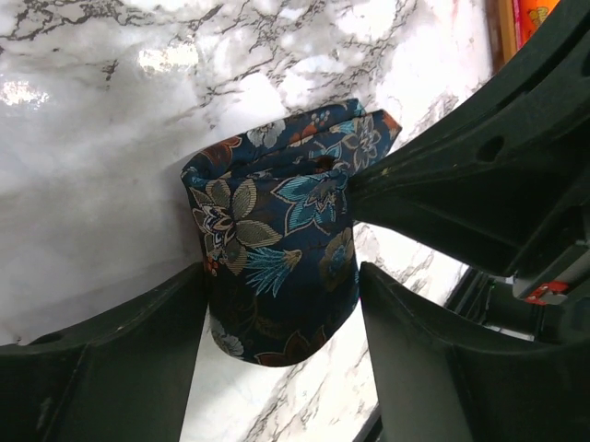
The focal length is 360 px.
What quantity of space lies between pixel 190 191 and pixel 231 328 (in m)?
0.051

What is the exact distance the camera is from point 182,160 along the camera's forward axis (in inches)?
5.81

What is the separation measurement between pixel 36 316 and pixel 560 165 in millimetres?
166

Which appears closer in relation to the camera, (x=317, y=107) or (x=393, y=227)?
(x=393, y=227)

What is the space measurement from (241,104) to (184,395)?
12.3 centimetres

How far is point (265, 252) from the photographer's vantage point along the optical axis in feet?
0.392

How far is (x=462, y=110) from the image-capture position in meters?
0.128

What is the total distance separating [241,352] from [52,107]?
0.335ft

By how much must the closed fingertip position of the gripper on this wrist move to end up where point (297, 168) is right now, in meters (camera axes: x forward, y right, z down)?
(0.026, 0.006, -0.047)

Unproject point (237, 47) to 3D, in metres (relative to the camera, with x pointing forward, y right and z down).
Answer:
(0.161, -0.027, -0.080)

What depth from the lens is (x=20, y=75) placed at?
0.106 m

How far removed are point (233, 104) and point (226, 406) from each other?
0.148m

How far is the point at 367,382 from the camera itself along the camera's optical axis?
289mm

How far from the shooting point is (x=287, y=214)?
4.61 inches

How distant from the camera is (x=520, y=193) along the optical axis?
0.126 meters

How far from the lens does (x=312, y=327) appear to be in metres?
0.130

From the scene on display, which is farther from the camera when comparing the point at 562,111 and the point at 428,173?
the point at 428,173

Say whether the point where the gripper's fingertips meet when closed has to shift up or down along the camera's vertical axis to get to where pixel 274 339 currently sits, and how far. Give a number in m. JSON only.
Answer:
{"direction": "down", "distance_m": 0.021}

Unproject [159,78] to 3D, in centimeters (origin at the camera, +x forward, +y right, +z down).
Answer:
(13.6, -5.3, -5.6)

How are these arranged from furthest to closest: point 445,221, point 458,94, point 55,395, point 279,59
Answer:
point 458,94 → point 279,59 → point 445,221 → point 55,395

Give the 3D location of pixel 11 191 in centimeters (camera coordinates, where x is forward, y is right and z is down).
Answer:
(10.7, -8.6, -1.0)

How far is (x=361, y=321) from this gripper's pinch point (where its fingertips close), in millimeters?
144

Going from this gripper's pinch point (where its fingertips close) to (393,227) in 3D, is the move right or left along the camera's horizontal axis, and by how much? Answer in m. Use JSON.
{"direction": "right", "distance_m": 0.050}

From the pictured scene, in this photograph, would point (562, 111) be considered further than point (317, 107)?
No

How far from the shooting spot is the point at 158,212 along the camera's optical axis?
142 mm

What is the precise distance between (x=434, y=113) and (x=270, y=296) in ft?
0.888

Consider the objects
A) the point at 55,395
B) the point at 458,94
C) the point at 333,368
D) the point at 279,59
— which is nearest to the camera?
the point at 55,395
